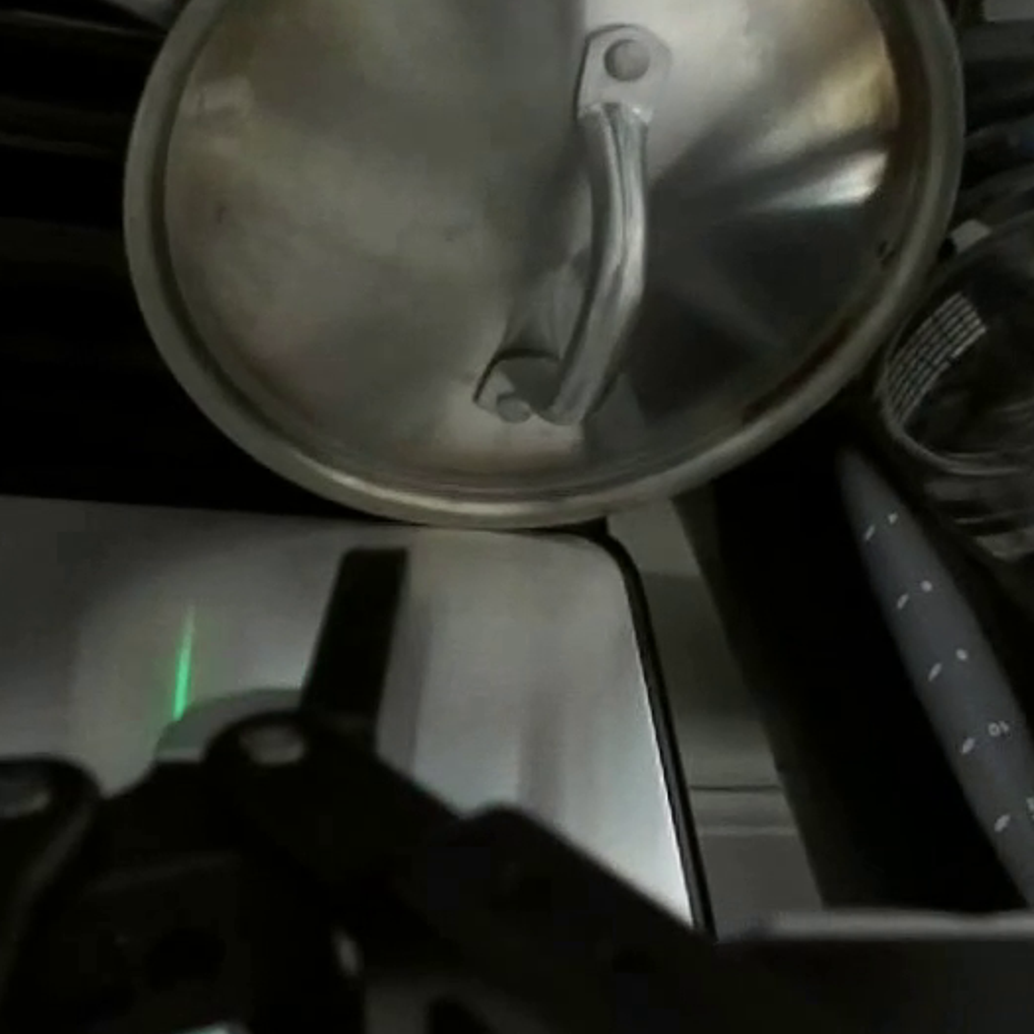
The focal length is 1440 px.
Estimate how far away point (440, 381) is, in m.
0.352
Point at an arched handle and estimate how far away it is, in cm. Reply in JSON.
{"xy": [617, 257], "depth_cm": 29.7}
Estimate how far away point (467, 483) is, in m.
0.378
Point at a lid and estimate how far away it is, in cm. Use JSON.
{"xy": [444, 188], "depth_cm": 31.6}
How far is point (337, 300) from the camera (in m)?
0.333
